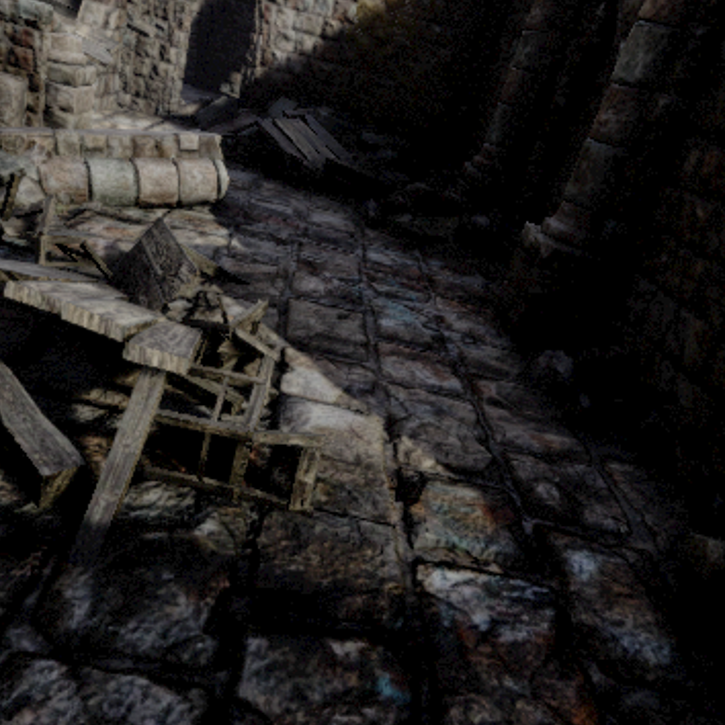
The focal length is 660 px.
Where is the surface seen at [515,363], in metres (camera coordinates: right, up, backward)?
(1.65, 0.01, -7.38)

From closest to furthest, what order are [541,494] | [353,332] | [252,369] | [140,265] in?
[541,494], [252,369], [140,265], [353,332]

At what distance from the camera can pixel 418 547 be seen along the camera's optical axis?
4.13 meters

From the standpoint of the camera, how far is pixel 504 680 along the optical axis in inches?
134

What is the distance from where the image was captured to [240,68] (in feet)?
79.1

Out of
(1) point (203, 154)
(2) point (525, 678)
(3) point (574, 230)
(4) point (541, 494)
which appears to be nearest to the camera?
(2) point (525, 678)

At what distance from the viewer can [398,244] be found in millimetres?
10625

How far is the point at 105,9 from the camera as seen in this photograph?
13925 millimetres

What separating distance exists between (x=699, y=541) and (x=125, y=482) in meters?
3.58

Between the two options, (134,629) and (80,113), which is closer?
(134,629)

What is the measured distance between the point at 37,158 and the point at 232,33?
60.8 ft

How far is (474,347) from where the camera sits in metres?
7.49

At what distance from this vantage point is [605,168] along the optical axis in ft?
24.0

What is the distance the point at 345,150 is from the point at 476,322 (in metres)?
7.04

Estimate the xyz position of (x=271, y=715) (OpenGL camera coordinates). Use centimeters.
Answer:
(-40, -151, -289)

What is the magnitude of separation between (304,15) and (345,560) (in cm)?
1483

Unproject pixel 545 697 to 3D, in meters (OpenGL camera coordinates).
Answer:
(0.89, -1.64, -3.40)

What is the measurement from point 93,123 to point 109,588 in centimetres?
1225

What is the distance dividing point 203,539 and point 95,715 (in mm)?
1118

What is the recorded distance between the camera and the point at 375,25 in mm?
15356

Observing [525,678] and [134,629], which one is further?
[525,678]

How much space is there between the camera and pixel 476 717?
318cm

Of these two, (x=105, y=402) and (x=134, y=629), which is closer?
(x=134, y=629)
